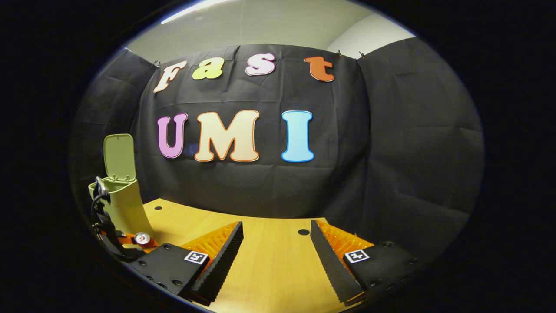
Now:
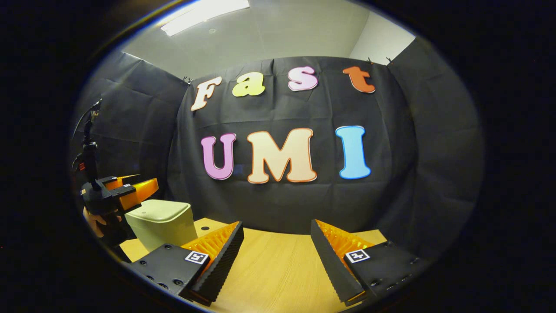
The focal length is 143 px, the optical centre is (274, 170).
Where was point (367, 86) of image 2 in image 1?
[325, 75]
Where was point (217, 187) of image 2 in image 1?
[168, 166]
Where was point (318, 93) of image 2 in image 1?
[272, 78]
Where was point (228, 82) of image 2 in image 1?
[191, 66]
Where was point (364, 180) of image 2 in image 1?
[307, 164]
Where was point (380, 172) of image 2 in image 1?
[325, 158]
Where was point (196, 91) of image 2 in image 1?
[162, 74]
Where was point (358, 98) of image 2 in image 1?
[313, 85]
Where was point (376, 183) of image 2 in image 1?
[320, 168]
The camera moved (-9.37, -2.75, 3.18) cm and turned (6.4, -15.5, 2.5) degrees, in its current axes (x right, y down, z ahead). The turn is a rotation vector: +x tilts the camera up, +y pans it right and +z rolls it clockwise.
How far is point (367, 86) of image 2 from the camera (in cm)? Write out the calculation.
Match in image 1: (325, 75)
Lens distortion: too large to triangulate
Depth by eye ≈ 58.5 cm
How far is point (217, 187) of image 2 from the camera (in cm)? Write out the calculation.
Match in image 1: (168, 166)
Lens distortion: too large to triangulate
Depth by eye ≈ 81.2 cm
